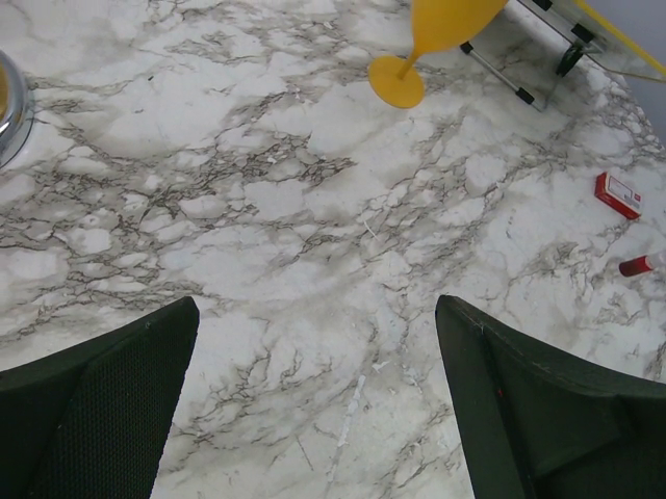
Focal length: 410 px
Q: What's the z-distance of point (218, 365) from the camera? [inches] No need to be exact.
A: 13 in
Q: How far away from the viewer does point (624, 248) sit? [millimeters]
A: 544 mm
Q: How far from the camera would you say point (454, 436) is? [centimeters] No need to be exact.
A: 38 cm
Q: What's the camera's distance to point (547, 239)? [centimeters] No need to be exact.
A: 50 cm
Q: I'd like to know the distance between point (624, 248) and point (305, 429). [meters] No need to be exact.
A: 0.49 m
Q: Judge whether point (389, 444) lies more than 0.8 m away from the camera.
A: nope
